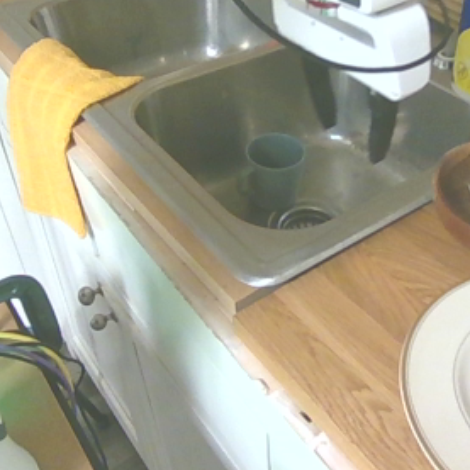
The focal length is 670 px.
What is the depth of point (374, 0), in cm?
51.3
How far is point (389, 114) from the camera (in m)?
0.622
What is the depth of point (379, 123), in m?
0.621
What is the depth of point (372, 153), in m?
0.649
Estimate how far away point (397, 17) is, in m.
0.530
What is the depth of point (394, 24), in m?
0.528
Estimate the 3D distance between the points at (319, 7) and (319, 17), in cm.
3.5
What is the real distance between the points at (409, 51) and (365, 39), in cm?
4.5
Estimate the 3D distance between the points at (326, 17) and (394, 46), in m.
0.100
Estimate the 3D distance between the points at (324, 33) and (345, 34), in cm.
3.4
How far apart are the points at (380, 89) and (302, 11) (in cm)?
11.4
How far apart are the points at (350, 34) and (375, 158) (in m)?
0.132
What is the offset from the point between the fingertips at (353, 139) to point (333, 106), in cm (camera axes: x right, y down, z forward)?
-2.0, -3.7, 1.8
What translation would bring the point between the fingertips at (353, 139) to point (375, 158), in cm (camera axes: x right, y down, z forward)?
1.9, 2.0, -4.0
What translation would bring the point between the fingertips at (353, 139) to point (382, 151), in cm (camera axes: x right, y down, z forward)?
2.5, 1.3, -4.0
